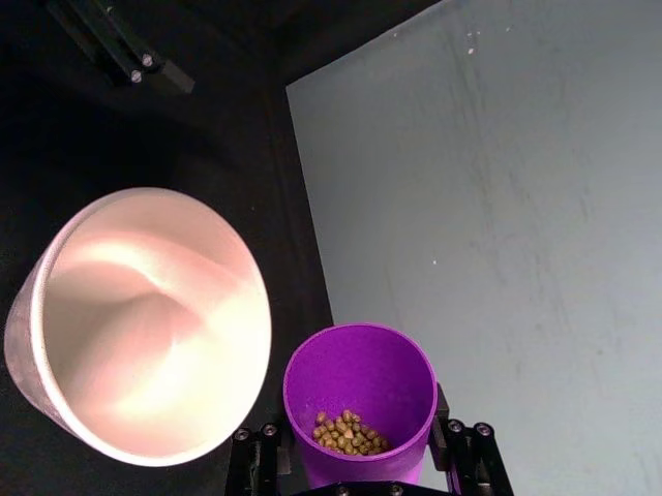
depth of point (x=562, y=54) (centimeters): 59.2
deeper of point (x=80, y=407) and point (x=254, y=337): point (x=254, y=337)
est. distance point (x=562, y=54) to point (x=80, y=407) (centimeters): 70.9
point (x=241, y=154)-point (x=619, y=390) closer to camera: point (x=241, y=154)
line length point (x=166, y=203) to point (x=619, y=390) (centimeters): 65.0
point-to-point distance point (x=62, y=299)–point (x=241, y=154) (centimeters): 21.7
point (x=166, y=203) camera range (centimeters): 21.1
distance from camera to point (x=62, y=299) (centimeters): 21.5
